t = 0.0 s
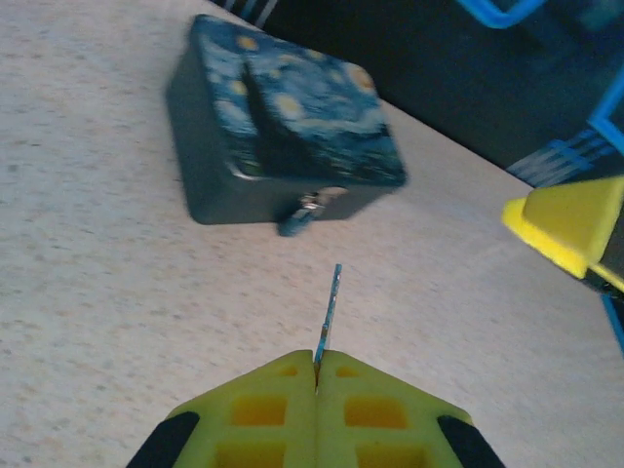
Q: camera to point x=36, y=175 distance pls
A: 9.0 inches
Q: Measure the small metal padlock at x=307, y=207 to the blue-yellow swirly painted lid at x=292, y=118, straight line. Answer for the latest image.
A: 2.6 inches
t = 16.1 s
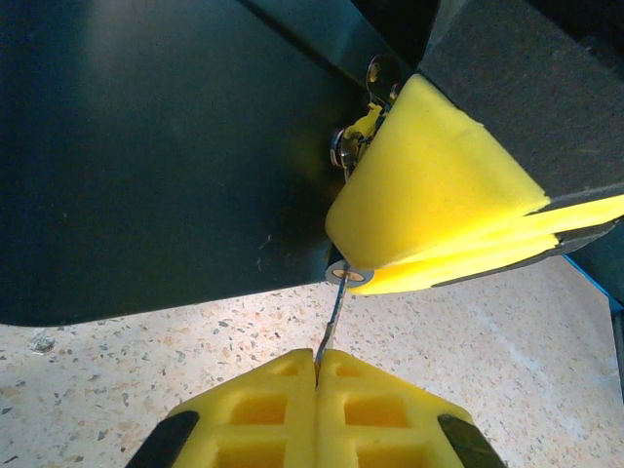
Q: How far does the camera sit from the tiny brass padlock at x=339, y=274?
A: 3.8 inches
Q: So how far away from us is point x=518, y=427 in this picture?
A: 9.8 inches
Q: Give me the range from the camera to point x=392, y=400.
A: 2.8 inches
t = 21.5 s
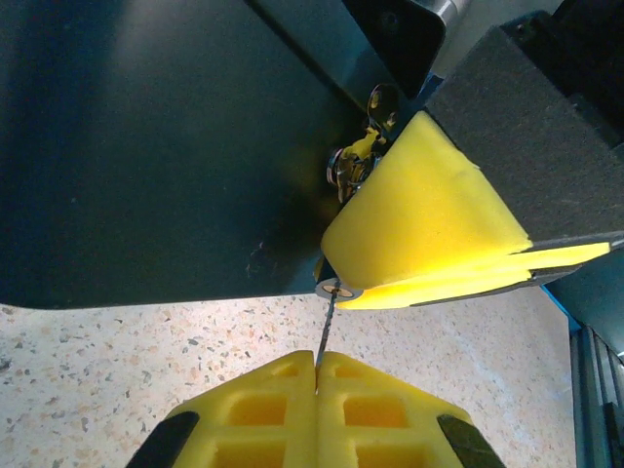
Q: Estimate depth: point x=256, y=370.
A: 3.1 inches
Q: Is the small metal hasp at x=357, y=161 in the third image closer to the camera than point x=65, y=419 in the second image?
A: yes
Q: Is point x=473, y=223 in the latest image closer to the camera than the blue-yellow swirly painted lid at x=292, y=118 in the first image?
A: yes
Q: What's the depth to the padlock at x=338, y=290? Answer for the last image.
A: 3.8 inches
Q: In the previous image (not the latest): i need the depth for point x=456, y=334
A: 11.2 inches
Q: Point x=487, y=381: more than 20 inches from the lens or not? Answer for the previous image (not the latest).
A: no
